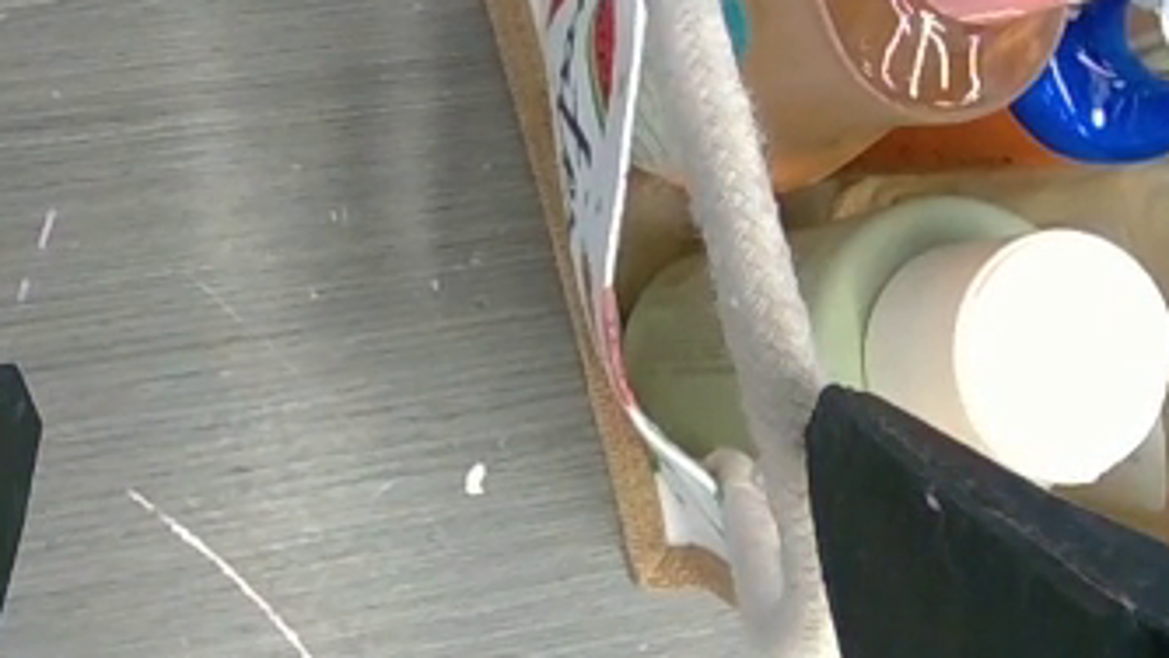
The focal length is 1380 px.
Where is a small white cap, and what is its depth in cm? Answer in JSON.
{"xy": [1034, 344], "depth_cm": 24.9}
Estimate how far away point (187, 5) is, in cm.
37.3
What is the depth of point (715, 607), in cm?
40.9
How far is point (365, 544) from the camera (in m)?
0.39
